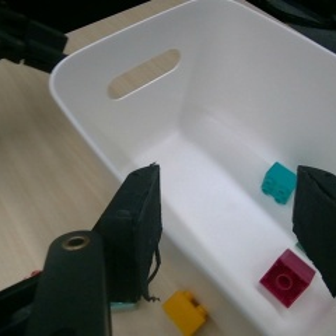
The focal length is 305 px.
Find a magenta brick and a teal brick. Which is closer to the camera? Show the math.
Magenta brick: at (286, 278), depth ~ 26.0 cm
Teal brick: at (279, 184), depth ~ 29.8 cm
Depths: 26.0 < 29.8
Answer: magenta brick
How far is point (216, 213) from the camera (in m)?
0.31
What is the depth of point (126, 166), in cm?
33.5
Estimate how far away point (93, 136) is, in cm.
27.1
